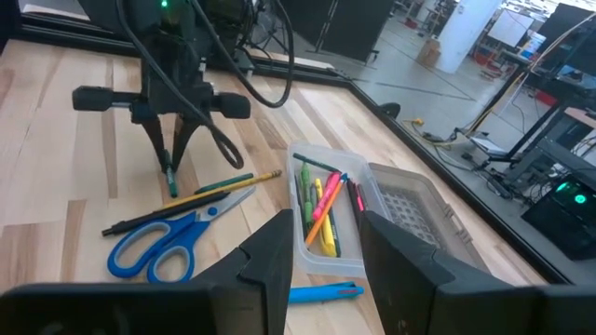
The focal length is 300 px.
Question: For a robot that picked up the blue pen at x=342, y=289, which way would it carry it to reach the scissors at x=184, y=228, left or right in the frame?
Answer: Left.

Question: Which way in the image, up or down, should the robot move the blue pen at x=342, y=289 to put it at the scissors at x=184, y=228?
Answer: Up.

